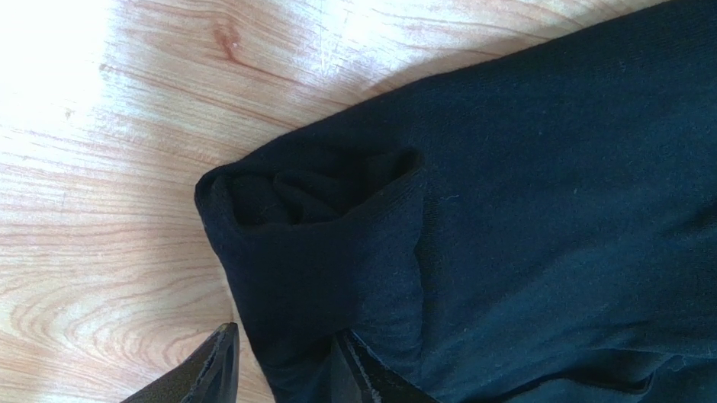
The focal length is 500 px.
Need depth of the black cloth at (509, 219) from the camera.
140 millimetres
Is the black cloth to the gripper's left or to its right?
Right
